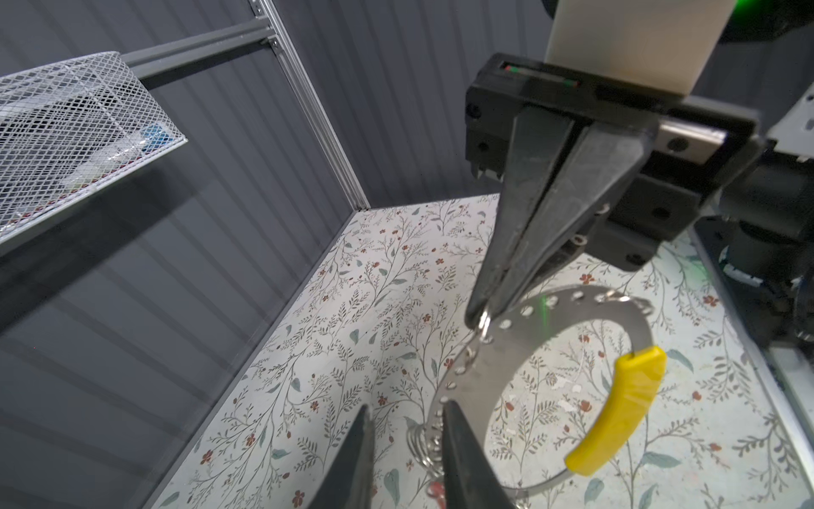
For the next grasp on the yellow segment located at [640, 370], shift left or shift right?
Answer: Right.
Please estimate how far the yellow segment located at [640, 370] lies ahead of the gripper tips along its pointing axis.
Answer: 20 mm.
